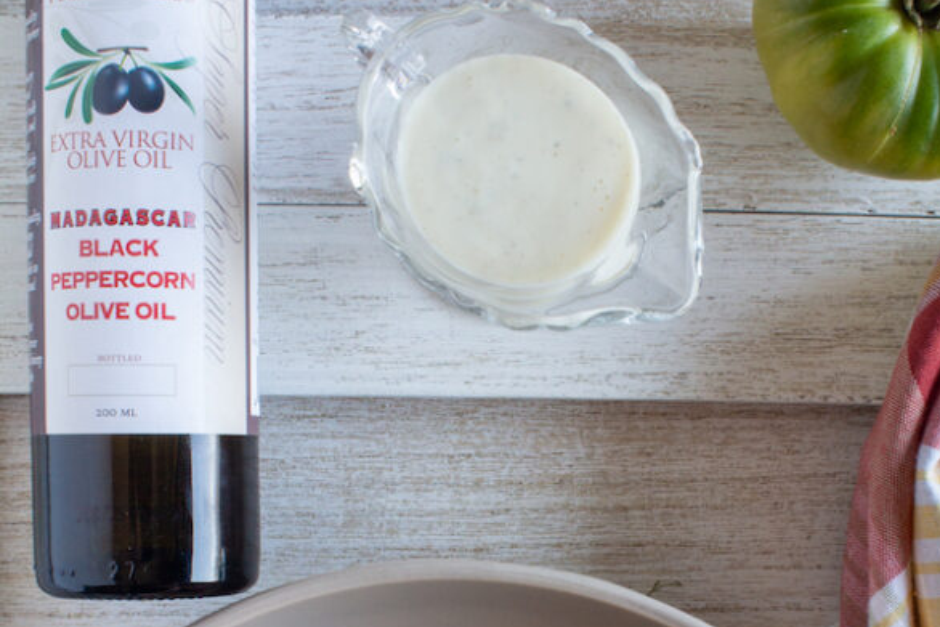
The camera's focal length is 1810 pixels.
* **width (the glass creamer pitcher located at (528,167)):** 78 mm.
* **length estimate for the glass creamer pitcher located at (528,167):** 114 mm.
